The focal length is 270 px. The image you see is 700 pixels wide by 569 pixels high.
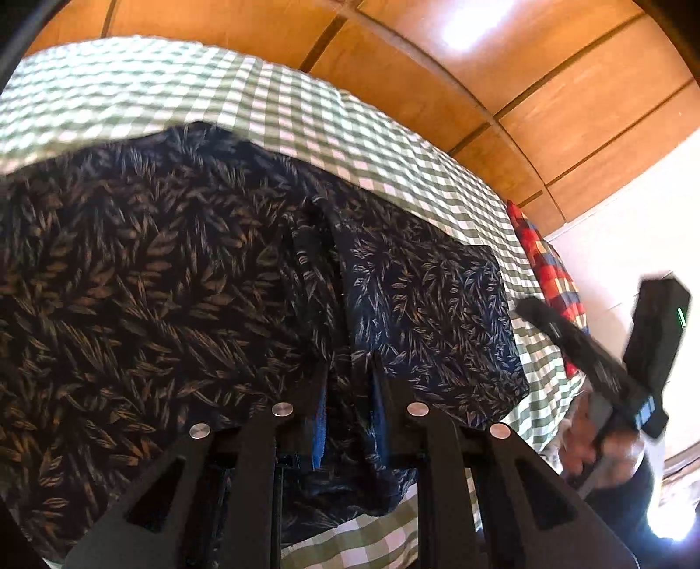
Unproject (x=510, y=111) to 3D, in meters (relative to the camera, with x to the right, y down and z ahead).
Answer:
(0.358, -0.399, 0.426)

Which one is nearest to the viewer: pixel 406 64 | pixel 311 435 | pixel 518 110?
pixel 311 435

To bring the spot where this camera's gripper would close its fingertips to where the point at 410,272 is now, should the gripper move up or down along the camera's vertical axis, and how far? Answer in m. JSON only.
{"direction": "up", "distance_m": 0.048}

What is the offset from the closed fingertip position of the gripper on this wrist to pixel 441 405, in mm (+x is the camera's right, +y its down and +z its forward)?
(59, 40, 26)

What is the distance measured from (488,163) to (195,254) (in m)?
0.703

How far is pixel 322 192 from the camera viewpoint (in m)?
0.180

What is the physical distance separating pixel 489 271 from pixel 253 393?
0.904 feet

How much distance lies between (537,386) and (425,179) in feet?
1.133

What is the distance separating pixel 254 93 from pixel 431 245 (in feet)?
0.815

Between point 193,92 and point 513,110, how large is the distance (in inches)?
24.11

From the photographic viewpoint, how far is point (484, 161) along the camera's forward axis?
1.883 ft

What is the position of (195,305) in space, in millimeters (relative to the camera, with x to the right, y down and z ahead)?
(-75, 7, 114)

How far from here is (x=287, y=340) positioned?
0.136 m

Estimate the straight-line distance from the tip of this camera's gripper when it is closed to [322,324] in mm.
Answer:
23

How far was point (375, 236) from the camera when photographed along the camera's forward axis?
200mm

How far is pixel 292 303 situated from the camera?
0.142 m

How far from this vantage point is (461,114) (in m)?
0.446

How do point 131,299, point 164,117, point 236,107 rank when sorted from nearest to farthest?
point 131,299
point 164,117
point 236,107

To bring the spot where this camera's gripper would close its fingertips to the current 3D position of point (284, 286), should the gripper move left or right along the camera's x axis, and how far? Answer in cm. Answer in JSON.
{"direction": "left", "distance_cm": 3.7}

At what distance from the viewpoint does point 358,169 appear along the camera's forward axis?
0.258 metres

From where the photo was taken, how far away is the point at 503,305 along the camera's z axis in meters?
0.264

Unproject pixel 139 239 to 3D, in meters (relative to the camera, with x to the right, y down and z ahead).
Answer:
(-0.109, -0.026, 0.106)

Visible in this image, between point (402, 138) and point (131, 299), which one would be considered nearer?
point (131, 299)

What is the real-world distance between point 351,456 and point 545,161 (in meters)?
0.841

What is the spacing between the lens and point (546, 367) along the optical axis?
359mm

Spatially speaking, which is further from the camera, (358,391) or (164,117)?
(164,117)

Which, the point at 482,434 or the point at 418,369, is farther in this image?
the point at 418,369
